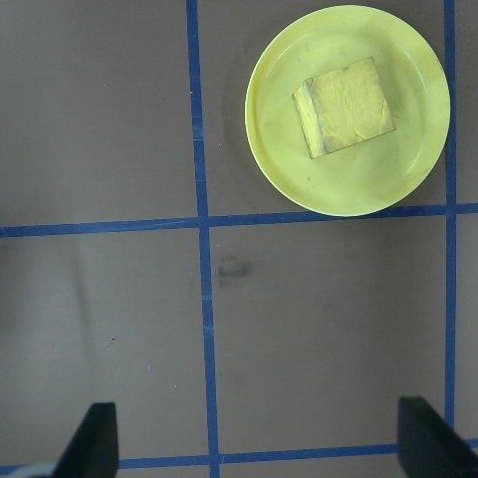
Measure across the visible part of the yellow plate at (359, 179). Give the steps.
Physical size ~ 18.6 cm
Edge pixels: (245, 111), (449, 111)
Size in pixels = 449 - 245 = 204 px
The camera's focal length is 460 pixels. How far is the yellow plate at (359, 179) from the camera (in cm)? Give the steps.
Distance from the camera = focal length * physical size / size in pixels = 460 * 18.6 / 204 = 41.9 cm
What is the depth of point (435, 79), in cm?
41.6
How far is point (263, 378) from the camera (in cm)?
45.6
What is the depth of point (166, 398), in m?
0.456
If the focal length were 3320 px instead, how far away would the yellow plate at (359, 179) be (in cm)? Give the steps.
Distance from the camera = focal length * physical size / size in pixels = 3320 * 18.6 / 204 = 302.7 cm
